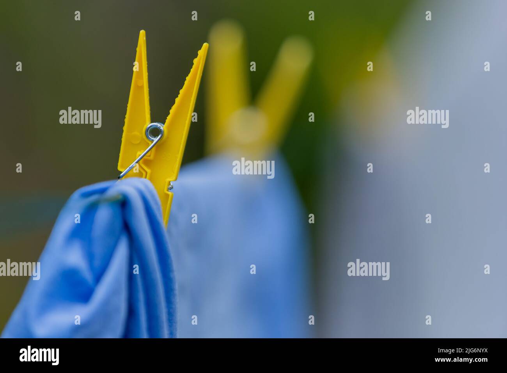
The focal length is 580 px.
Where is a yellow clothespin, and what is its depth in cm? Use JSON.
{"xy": [157, 136], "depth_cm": 21.4}
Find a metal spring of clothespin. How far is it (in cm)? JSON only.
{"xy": [150, 137], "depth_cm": 21.2}
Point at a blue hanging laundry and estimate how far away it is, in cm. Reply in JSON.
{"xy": [237, 245], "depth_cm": 29.1}
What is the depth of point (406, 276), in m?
0.373
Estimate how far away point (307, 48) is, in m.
0.353
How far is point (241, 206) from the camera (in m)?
0.294
